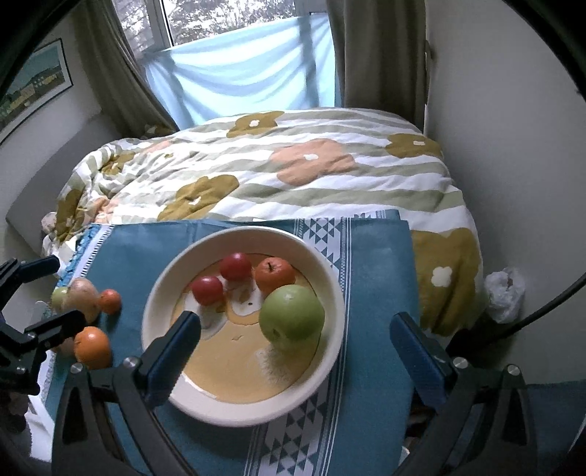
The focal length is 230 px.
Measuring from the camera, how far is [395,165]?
0.63m

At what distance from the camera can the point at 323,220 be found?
0.28 meters

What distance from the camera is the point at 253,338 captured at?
7.86 inches

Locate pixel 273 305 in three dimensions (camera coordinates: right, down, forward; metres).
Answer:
(-0.016, 0.043, 0.169)

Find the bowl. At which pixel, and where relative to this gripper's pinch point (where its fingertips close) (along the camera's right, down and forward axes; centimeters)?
[330,286], offset (3.1, -0.5, 6.5)

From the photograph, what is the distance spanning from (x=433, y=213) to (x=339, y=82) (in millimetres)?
1020

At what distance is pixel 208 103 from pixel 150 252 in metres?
1.44

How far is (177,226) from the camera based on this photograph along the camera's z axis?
1.054 feet

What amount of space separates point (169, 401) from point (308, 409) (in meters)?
0.14

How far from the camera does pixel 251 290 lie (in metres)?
0.23

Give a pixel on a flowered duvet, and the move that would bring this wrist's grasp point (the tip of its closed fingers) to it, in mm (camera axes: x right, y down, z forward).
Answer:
[293, 172], offset (-1, -279, 547)

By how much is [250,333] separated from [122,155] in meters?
1.49

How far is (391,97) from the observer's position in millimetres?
964

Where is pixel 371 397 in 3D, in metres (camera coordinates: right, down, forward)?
(0.066, 0.124, 0.152)

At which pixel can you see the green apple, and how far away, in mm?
(292, 317), 160 mm

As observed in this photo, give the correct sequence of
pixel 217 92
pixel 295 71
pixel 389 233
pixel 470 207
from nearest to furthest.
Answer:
1. pixel 389 233
2. pixel 470 207
3. pixel 295 71
4. pixel 217 92

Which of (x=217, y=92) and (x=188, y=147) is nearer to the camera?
(x=188, y=147)

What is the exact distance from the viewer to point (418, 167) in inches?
23.10

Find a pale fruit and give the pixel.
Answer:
(82, 298)

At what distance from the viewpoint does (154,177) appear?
846 mm

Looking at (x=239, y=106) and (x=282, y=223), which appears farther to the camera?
(x=239, y=106)
